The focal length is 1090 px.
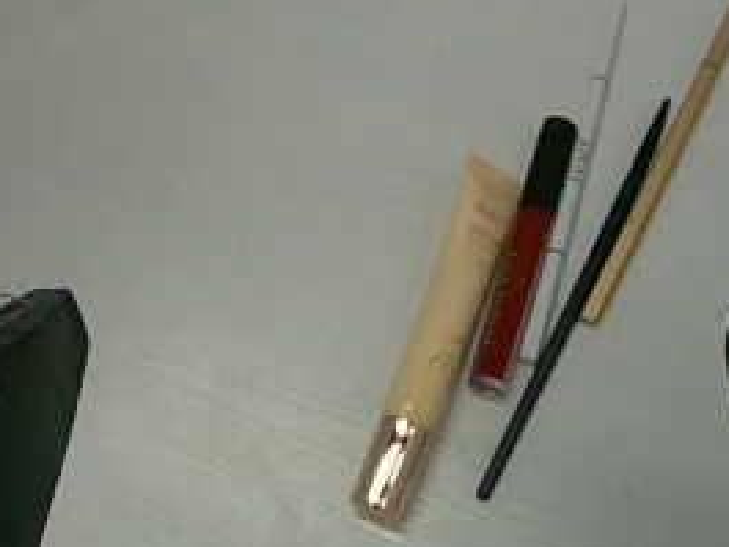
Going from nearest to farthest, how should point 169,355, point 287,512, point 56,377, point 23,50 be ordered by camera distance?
point 56,377, point 287,512, point 169,355, point 23,50

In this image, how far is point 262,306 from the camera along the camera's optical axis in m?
0.38

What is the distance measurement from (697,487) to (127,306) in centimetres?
19.9

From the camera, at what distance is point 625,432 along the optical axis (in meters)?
0.35

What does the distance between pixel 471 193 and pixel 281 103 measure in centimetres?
8.6

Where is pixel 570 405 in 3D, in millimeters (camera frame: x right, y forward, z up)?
(67, 357, -42)

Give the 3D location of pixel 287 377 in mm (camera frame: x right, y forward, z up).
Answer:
(-25, 369, -34)

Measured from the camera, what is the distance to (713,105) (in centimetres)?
39.4

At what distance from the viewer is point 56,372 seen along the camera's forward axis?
0.14 metres

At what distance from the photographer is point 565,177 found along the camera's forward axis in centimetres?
38.3

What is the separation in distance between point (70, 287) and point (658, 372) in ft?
0.67

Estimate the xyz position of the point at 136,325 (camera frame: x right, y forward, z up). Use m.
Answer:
(-0.078, 0.380, -0.017)

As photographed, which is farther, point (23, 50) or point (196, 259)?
point (23, 50)

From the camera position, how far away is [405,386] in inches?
13.80

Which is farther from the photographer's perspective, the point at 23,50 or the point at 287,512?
the point at 23,50

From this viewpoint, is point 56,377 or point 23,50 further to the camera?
point 23,50

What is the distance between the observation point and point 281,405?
365 mm

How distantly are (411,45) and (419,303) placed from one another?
0.349 ft

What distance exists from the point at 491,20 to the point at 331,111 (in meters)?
0.07

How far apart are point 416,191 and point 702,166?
0.10 m

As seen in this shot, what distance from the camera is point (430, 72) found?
409 mm

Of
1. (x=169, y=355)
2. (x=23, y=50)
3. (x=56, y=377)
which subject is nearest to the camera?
(x=56, y=377)

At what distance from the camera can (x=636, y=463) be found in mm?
348
